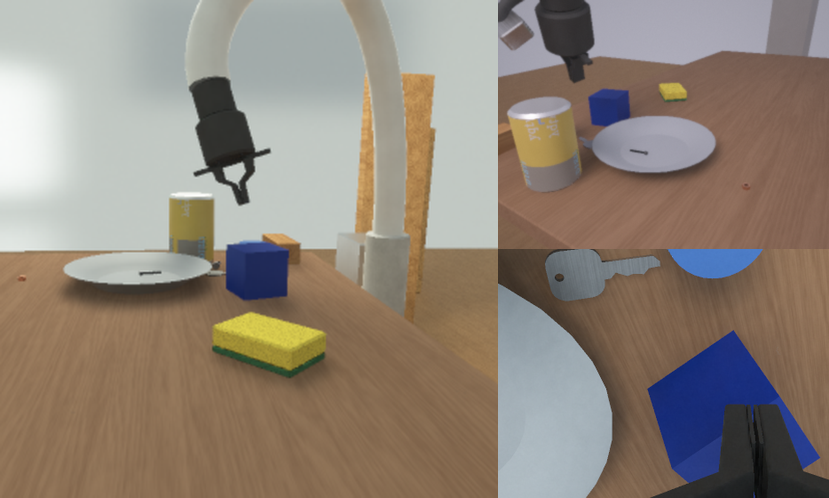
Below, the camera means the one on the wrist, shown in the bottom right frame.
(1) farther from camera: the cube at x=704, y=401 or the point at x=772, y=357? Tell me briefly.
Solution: the point at x=772, y=357
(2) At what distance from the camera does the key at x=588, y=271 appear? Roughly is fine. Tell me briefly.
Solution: Looks like 19 cm.
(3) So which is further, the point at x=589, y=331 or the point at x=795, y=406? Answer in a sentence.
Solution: My answer is the point at x=795, y=406.
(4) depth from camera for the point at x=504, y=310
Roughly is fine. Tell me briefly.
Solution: Approximately 18 cm.
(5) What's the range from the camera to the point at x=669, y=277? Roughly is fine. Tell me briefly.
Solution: Approximately 21 cm.
